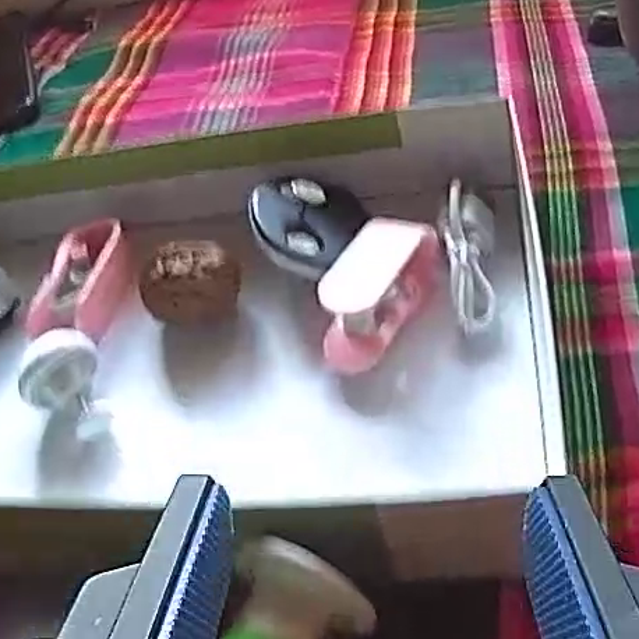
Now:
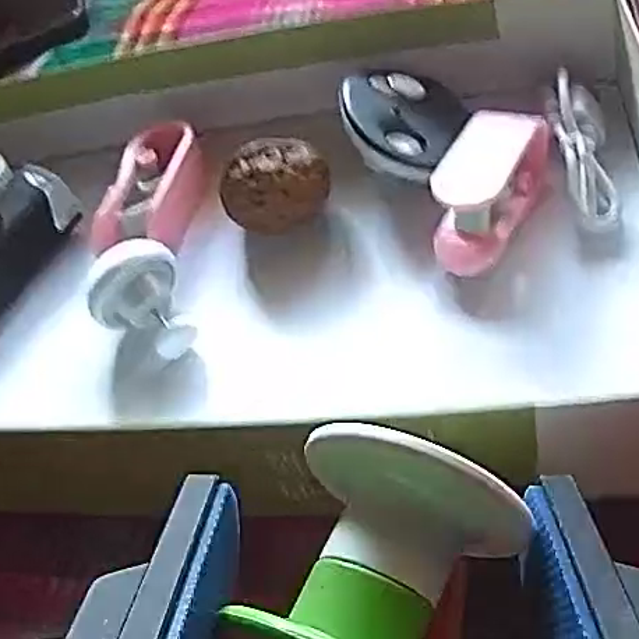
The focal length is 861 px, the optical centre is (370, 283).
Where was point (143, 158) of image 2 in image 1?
[75, 252]
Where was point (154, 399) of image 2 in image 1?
[73, 477]
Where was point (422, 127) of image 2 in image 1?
[323, 230]
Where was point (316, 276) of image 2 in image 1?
[222, 368]
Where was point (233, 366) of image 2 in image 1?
[143, 448]
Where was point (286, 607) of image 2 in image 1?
out of view
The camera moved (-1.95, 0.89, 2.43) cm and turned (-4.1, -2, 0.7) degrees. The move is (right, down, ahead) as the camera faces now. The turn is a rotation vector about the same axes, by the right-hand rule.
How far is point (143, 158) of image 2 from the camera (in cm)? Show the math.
In image 1: (75, 252)
Lens distortion: too large to triangulate
Depth by eye ≈ 25.1 cm
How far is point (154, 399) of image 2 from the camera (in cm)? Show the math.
In image 1: (73, 477)
Lens distortion: too large to triangulate
Depth by eye ≈ 20.6 cm
